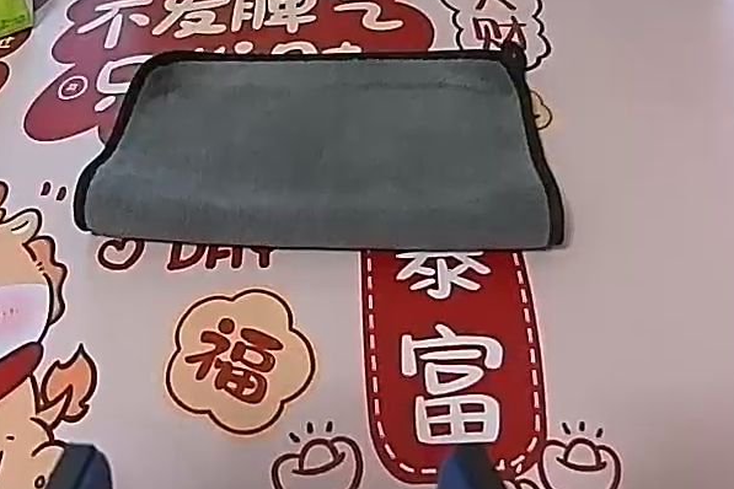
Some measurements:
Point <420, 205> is 20 millimeters above the table.
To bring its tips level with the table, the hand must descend 225 millimeters.
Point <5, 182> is 0 millimeters above the table.
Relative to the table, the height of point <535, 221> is 24 millimeters.
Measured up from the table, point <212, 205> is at 24 millimeters.
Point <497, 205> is 24 millimeters above the table.
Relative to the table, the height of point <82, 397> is 0 millimeters.
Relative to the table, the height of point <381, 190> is 18 millimeters.
